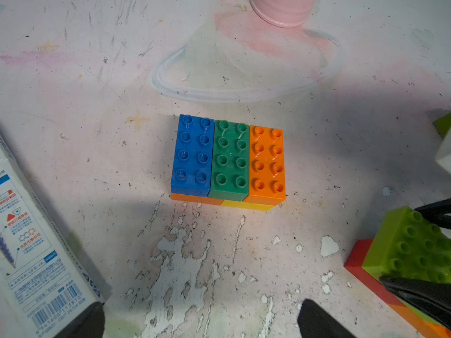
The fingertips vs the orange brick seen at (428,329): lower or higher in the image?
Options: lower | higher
higher
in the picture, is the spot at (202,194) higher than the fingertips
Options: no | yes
yes
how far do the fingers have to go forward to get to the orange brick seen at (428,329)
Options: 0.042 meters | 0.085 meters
0.042 meters
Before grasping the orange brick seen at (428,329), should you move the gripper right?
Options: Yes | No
Yes
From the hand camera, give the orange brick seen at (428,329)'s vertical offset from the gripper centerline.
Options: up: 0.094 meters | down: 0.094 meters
down: 0.094 meters
